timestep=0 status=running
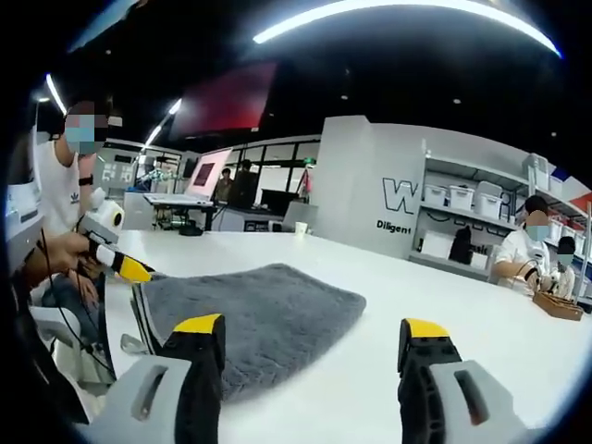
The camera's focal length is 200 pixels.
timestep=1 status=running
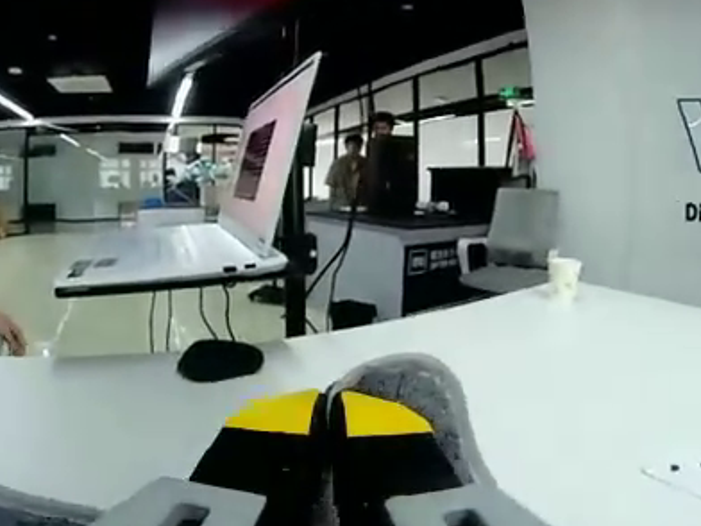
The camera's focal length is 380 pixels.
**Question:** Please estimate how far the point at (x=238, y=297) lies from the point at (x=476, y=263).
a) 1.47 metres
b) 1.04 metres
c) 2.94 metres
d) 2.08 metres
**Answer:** d) 2.08 metres

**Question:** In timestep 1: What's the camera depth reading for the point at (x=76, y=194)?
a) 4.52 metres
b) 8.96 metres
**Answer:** a) 4.52 metres

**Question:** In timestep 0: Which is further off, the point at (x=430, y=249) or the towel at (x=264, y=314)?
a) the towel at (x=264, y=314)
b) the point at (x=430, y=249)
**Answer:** b) the point at (x=430, y=249)

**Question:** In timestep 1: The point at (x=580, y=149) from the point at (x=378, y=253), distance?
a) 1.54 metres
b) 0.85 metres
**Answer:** a) 1.54 metres

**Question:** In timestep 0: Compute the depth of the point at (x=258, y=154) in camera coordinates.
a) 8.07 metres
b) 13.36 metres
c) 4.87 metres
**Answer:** c) 4.87 metres

